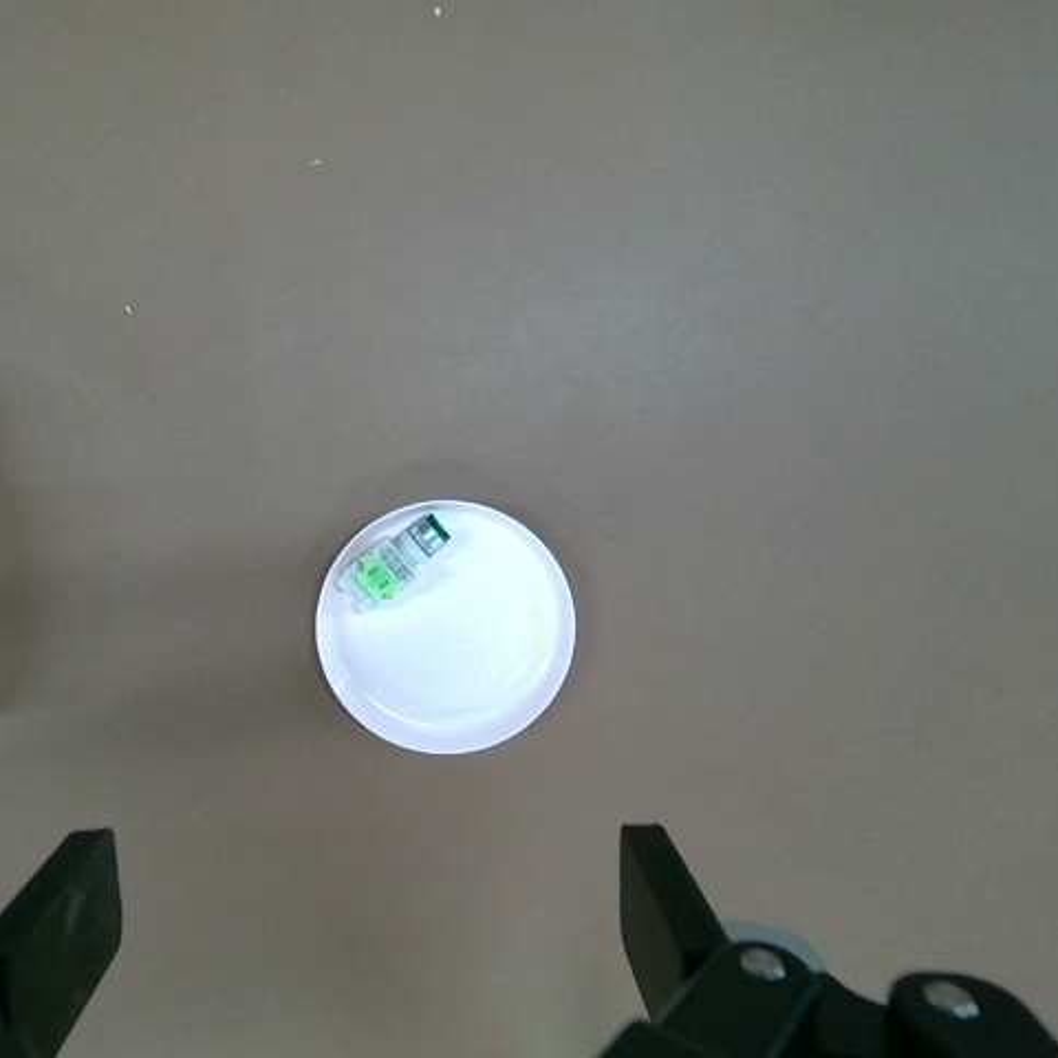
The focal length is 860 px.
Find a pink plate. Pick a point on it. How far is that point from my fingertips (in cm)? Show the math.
Where the fingertips would meet: pixel (370, 843), depth ≈ 16.4 cm
Pink plate: pixel (477, 673), depth ≈ 62.5 cm
Forward = object depth − fingertip depth = 62.5 − 16.4 = 46.1 cm
Right of the fingertips ≈ 4.8 cm
Down from the fingertips ≈ 4.3 cm
Total distance = √(forward² + right² + down²) = √(46.1² + 4.8² + 4.3²) = 46.5 cm
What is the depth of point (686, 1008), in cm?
9.7
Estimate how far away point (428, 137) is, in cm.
58.2
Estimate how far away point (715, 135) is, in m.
0.578
